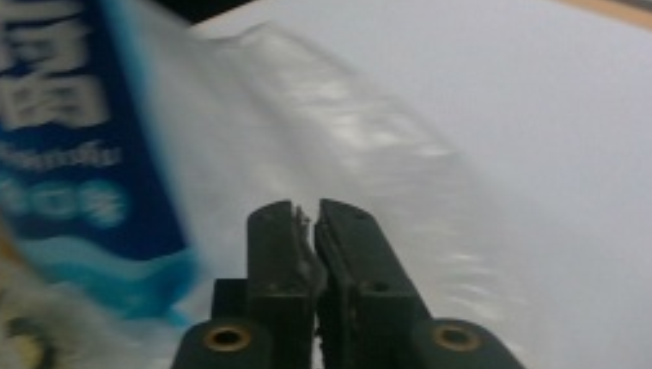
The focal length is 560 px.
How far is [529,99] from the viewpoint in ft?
1.161

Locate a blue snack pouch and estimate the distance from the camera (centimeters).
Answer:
(24, 101), 13.5 centimeters

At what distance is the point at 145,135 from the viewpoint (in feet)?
0.470

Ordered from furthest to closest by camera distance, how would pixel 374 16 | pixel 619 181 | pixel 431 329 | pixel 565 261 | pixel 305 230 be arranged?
pixel 374 16 → pixel 619 181 → pixel 565 261 → pixel 305 230 → pixel 431 329

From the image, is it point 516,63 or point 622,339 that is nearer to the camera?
point 622,339

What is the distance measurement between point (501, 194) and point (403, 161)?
5.2 cm

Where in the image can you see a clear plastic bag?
(333, 125)

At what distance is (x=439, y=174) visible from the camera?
1.004 ft

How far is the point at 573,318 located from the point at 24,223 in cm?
21.3

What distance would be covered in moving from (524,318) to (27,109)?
0.204m

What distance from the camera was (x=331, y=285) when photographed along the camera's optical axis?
85 mm

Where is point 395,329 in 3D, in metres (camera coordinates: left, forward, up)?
(-0.009, 0.077, -0.020)

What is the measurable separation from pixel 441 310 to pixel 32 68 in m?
0.184

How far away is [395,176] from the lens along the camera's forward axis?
0.302 m

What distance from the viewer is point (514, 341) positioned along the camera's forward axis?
0.232 metres

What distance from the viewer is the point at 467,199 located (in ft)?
0.960

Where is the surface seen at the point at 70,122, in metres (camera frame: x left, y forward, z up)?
(0.066, 0.139, 0.016)

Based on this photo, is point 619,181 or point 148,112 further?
point 619,181

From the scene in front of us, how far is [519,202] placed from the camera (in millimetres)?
290
